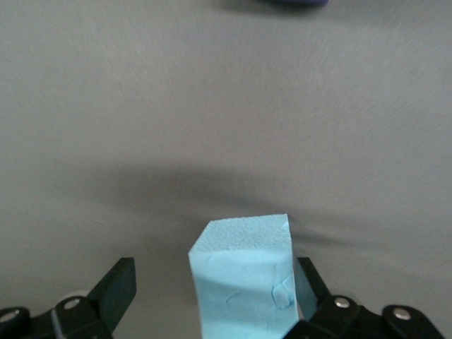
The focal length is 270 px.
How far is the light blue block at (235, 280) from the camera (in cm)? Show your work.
True size: about 5.2 cm
Edge pixels: (195, 284), (293, 275)
Apparent size = sqrt((293 - 195)^2 + (284 - 275)^2) = 98 px
Depth = focal length * true size / apparent size = 270 * 5.2 / 98 = 14.3 cm
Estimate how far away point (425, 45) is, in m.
0.175
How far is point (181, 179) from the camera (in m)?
0.208
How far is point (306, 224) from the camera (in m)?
0.200
